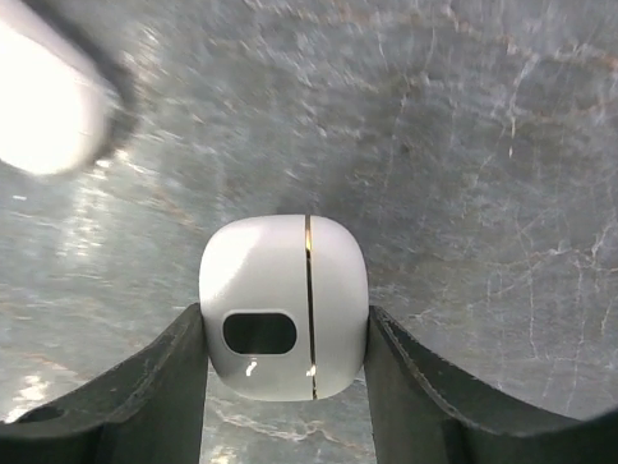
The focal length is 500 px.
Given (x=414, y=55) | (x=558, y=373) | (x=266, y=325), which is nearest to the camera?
(x=266, y=325)

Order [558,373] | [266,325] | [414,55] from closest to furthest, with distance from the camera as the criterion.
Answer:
[266,325]
[414,55]
[558,373]

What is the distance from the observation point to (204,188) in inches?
6.52

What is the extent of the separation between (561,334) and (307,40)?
0.13 m

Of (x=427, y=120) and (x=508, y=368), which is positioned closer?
(x=427, y=120)

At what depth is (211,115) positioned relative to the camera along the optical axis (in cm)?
15.9

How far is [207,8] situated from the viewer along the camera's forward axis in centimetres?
15.1

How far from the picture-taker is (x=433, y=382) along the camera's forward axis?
89mm

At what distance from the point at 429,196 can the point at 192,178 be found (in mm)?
78

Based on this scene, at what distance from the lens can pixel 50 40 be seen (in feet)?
0.45

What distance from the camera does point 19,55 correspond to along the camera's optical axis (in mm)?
134

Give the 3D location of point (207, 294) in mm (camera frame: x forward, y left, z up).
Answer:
(126, 26, -16)

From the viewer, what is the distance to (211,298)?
0.13m

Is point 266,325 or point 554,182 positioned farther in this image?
point 554,182

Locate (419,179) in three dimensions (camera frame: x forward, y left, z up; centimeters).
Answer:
(16.3, -3.6, 1.7)

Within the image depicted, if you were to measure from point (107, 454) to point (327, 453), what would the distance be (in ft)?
0.48

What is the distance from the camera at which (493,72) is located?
154mm

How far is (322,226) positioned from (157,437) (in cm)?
6.5

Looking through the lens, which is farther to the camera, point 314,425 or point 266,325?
point 314,425

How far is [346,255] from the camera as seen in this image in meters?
0.13

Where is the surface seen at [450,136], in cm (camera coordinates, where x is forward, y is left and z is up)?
(15.9, -4.4, 3.0)

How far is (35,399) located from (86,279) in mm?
58

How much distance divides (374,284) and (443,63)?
0.243ft
